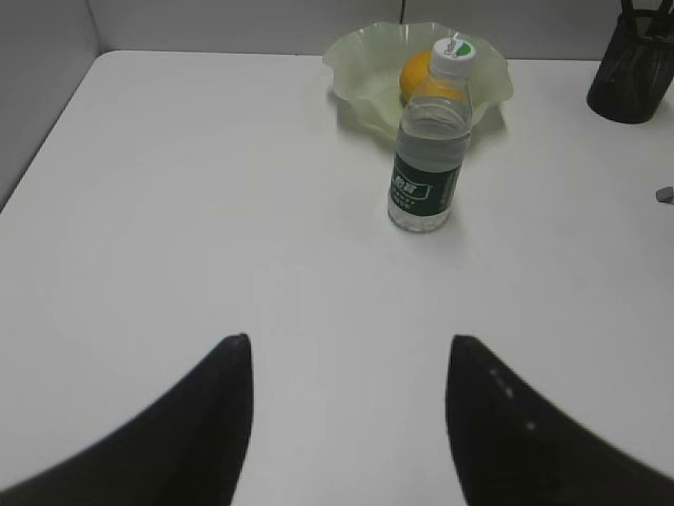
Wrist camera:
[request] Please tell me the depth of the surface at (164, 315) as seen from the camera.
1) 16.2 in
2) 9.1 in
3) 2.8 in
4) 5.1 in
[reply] 1)
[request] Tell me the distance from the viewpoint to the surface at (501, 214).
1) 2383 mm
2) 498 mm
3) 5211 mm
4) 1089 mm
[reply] 2)
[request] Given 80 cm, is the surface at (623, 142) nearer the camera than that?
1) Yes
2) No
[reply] 1)
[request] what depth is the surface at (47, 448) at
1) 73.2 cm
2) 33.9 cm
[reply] 2)
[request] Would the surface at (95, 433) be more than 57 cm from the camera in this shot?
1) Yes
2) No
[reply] 2)
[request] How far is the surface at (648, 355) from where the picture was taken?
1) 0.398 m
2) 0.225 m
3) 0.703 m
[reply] 1)
